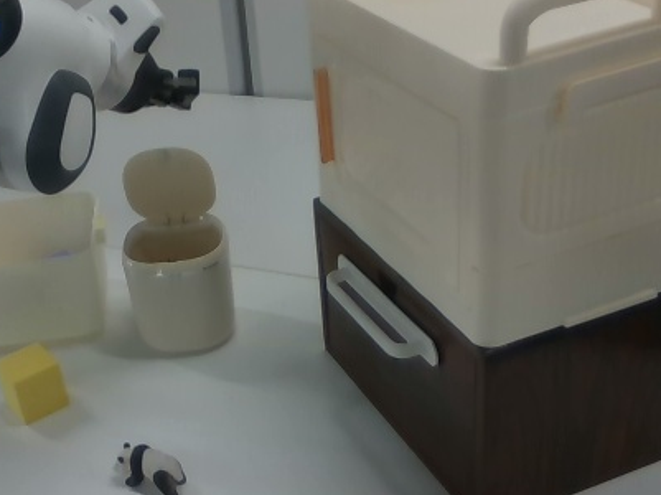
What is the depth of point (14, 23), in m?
0.853
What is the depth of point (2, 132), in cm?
89.2
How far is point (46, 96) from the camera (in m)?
0.889
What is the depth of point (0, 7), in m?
0.860
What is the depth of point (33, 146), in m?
0.890
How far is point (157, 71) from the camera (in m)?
1.051
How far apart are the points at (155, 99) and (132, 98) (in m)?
0.056
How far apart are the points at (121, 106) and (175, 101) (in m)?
0.109
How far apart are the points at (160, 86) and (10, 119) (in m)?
0.230
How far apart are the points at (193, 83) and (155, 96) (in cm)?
4.4
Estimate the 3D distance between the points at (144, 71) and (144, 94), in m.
0.025
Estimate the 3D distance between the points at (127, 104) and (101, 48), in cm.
10.1
